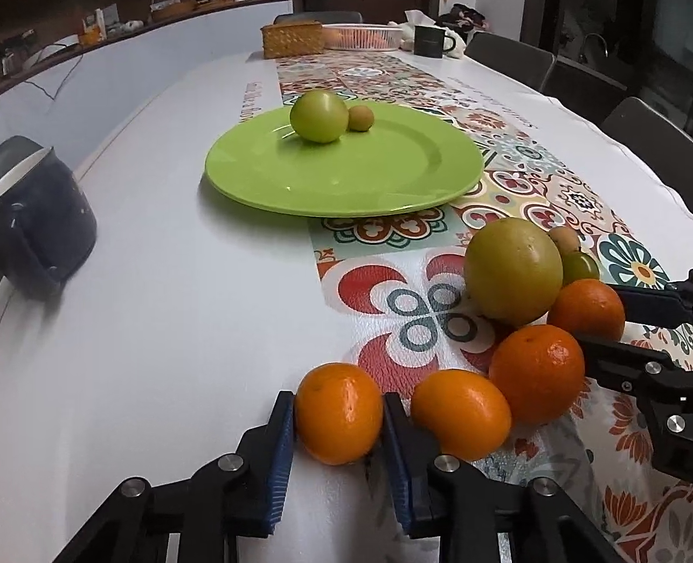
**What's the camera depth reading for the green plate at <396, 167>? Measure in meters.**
0.246 metres

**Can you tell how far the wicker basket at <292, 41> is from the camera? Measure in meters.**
0.692 metres

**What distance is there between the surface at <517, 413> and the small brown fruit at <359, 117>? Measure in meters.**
0.274 metres

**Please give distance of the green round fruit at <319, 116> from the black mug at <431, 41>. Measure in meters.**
0.759 metres

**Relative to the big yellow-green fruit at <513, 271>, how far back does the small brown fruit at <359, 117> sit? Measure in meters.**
0.159 metres

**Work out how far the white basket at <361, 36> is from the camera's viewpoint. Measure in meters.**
0.742 metres

